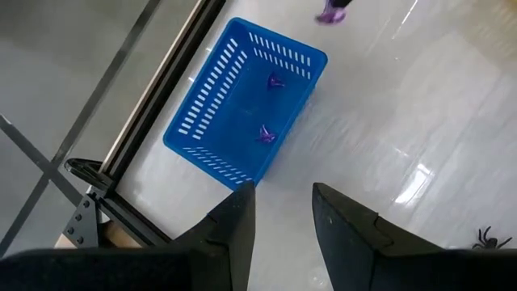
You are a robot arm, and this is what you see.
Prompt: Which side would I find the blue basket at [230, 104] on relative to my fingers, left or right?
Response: Left

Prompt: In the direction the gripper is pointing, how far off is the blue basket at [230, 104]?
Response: 8.6in

